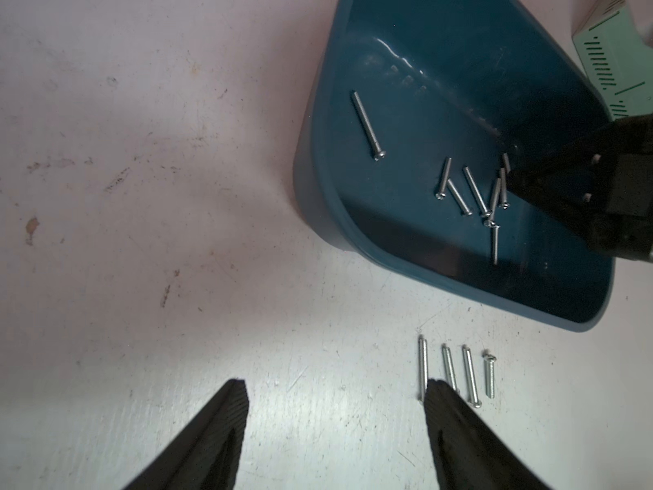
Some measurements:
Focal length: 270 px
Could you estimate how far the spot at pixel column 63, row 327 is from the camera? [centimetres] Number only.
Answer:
12.0
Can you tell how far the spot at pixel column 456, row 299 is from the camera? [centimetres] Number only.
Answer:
21.6
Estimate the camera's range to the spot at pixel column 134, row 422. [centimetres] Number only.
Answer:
12.9
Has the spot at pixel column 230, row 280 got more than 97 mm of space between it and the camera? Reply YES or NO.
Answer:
YES
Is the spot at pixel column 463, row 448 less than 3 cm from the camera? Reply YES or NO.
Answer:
NO
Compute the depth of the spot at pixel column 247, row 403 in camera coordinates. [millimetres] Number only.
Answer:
101
